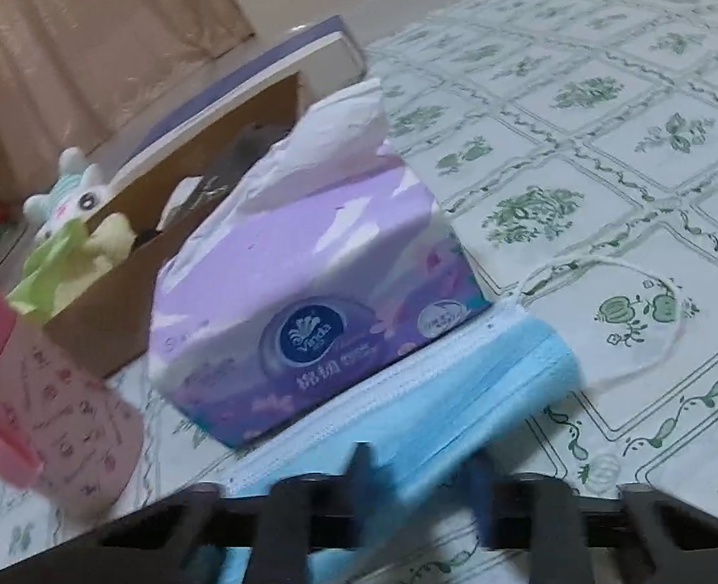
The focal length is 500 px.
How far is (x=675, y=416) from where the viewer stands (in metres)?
0.131

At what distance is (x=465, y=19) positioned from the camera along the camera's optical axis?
53.4cm

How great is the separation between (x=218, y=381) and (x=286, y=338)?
1.37 inches

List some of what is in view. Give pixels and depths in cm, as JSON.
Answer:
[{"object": "purple tissue pack", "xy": [310, 288], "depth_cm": 18.0}, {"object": "blue face mask", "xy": [450, 401], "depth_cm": 13.9}]

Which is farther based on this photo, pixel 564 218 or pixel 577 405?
pixel 564 218

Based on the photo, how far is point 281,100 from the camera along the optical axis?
1.460ft

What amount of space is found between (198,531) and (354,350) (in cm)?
12.8

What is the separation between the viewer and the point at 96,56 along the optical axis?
1.741m

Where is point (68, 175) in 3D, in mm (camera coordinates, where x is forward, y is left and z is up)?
(567, 386, 160)

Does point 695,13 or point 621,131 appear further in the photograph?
point 695,13

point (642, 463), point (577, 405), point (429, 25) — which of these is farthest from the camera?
point (429, 25)

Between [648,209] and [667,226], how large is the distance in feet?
0.051

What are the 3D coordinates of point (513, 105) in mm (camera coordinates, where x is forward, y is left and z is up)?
(325, -106, 135)

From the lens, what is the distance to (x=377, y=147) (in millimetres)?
199

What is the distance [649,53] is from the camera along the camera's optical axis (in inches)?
11.62

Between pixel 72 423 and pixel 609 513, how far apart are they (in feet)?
0.870

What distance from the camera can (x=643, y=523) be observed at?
0.213ft

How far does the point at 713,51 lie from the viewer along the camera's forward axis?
26.4 cm
